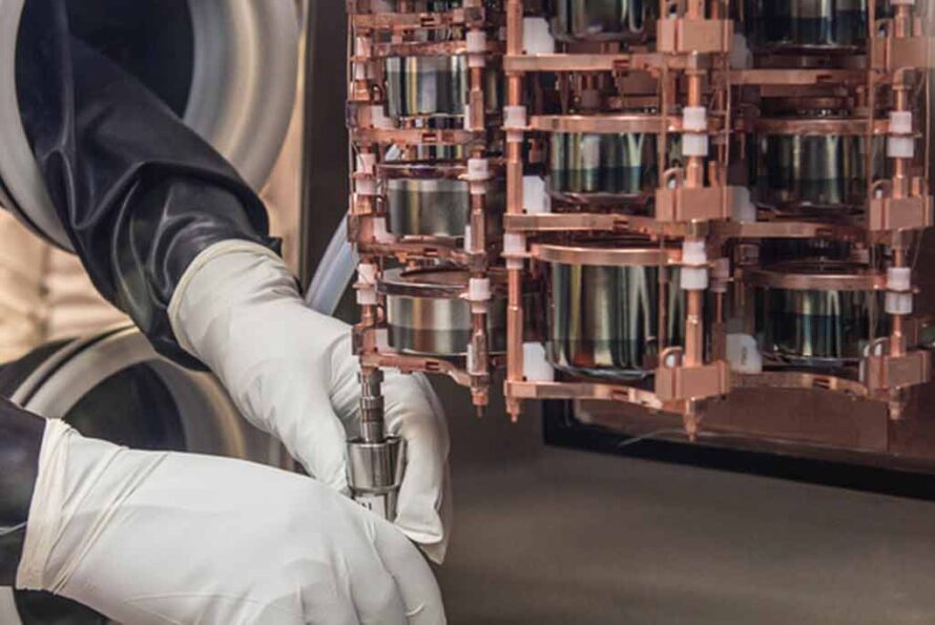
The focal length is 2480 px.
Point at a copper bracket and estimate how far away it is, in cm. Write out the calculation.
Position in the image: (693, 204)
Edges: (656, 205), (732, 202)
Apparent size = √((732 - 656)² + (205 - 202)²) = 76 px
Real size ≈ 3.8 cm
Depth = focal length · real size / apparent size = 2480 · 3.8 / 76 = 124.0 cm
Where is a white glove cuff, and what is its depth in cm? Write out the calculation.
Position in the image: (45, 507)
Edges: (30, 589), (60, 421)
Apparent size = √((60 - 30)² + (589 - 421)²) = 171 px
Real size ≈ 9.8 cm
Depth = focal length · real size / apparent size = 2480 · 9.8 / 171 = 142.1 cm
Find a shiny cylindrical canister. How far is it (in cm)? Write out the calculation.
Position in the image: (610, 310)
Edges: (549, 312), (683, 307)
Apparent size = √((683 - 549)² + (312 - 307)²) = 134 px
Real size ≈ 6.8 cm
Depth = focal length · real size / apparent size = 2480 · 6.8 / 134 = 125.9 cm
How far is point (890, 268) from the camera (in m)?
1.285
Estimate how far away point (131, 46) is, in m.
1.669
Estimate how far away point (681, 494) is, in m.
1.732
